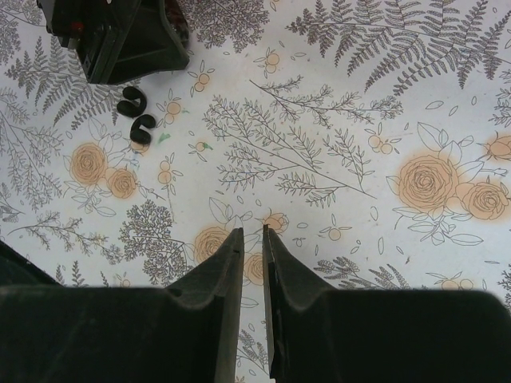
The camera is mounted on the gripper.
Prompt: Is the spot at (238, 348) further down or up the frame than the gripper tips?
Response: down

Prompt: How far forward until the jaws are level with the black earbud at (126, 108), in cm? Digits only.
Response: 15.0

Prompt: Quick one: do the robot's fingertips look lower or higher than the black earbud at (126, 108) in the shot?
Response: lower

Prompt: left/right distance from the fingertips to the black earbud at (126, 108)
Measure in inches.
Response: 4.4 left

